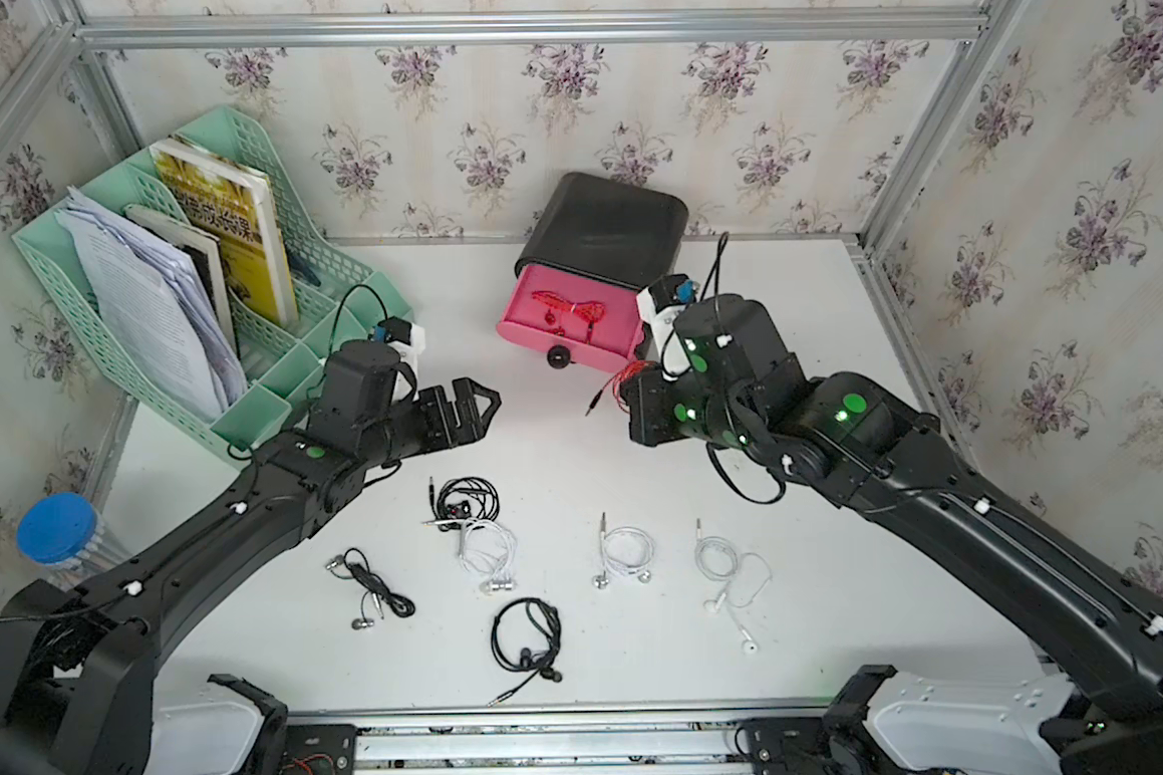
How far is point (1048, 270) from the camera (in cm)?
90.8
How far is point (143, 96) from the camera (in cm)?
105.1
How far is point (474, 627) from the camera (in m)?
0.841
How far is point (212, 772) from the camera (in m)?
0.598
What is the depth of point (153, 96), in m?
1.052
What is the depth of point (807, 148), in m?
1.153
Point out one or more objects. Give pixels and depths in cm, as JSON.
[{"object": "blue lidded shiny can", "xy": [50, 524], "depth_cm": 71.3}, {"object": "white earphones", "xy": [487, 549], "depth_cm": 89.7}, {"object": "dark thin book", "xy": [200, 247], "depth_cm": 92.9}, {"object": "black earphones", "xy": [353, 563], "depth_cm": 88.2}, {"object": "aluminium mounting rail", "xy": [482, 756], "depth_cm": 76.5}, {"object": "yellow book", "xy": [233, 202], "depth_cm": 93.3}]
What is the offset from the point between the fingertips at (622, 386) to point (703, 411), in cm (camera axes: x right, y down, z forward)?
4.1, 0.4, -15.3
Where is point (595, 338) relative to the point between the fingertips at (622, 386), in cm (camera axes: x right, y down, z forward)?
-0.2, -4.2, 19.6
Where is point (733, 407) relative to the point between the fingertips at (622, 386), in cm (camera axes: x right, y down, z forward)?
4.3, -0.9, -22.1
